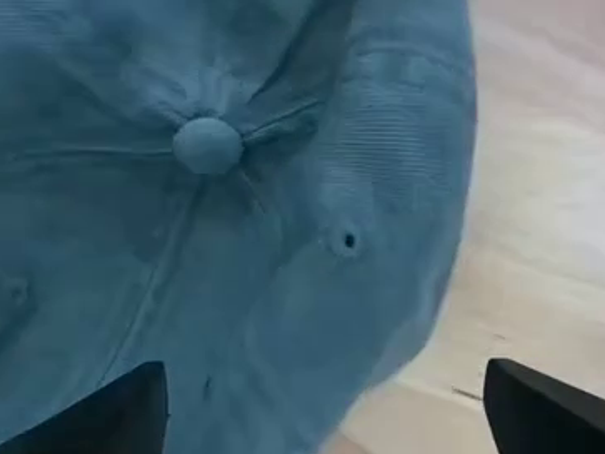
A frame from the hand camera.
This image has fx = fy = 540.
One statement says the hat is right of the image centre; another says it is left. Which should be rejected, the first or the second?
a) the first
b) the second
a

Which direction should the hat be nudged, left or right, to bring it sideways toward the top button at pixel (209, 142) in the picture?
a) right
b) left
a

